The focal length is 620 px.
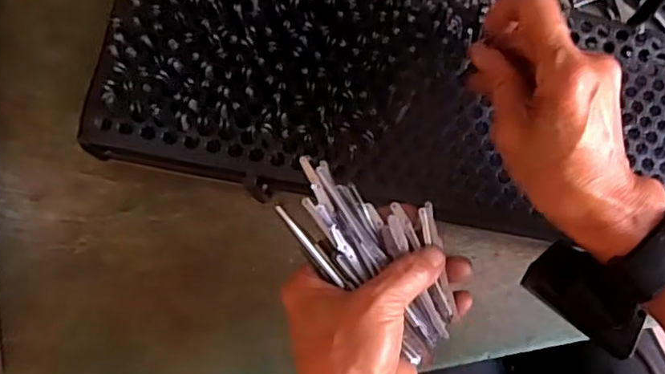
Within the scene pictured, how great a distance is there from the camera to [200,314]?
41.4 centimetres

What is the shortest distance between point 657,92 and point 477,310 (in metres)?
0.183

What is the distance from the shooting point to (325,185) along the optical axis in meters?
0.333

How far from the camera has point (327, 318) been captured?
299mm

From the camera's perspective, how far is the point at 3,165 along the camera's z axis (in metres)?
0.447

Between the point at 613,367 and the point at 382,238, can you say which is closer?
the point at 382,238

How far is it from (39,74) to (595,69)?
35.7 centimetres

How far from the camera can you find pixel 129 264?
427 mm

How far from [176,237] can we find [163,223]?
1.3 centimetres

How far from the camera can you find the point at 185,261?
425mm

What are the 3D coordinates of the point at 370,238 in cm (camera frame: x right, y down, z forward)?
(2.1, 2.7, 32.7)

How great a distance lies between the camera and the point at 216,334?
41.0 cm

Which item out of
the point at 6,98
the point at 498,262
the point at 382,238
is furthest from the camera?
the point at 6,98

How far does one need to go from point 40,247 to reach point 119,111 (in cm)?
11.7

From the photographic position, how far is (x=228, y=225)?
0.427m

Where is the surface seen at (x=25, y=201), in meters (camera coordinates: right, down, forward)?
(-0.187, 0.011, 0.442)

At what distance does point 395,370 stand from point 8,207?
0.280 m

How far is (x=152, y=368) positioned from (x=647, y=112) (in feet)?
1.140

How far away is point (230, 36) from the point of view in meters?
0.368

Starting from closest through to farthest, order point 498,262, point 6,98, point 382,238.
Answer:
point 382,238 < point 498,262 < point 6,98

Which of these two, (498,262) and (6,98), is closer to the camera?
(498,262)

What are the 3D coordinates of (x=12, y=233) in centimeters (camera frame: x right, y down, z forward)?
(-19.3, 3.1, 43.7)
